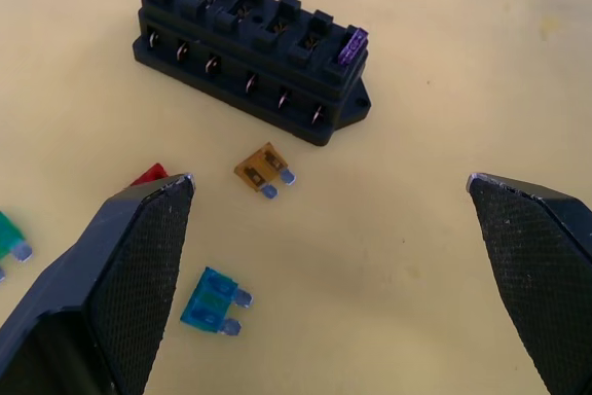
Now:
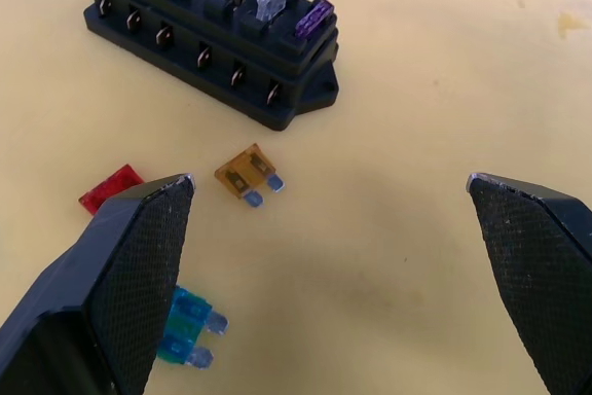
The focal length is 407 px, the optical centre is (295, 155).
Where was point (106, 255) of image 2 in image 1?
on the gripper
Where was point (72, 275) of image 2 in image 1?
on the gripper
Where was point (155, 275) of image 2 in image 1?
on the gripper
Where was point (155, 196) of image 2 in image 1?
on the gripper
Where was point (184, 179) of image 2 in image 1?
on the gripper
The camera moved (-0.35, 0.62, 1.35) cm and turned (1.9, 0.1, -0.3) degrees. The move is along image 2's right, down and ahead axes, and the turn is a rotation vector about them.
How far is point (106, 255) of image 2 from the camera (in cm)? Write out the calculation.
In image 1: it moves with the camera, so can't triangulate
Depth ≈ 6.2 cm
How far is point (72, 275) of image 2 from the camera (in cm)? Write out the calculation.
In image 1: it moves with the camera, so can't triangulate
Depth ≈ 6.0 cm
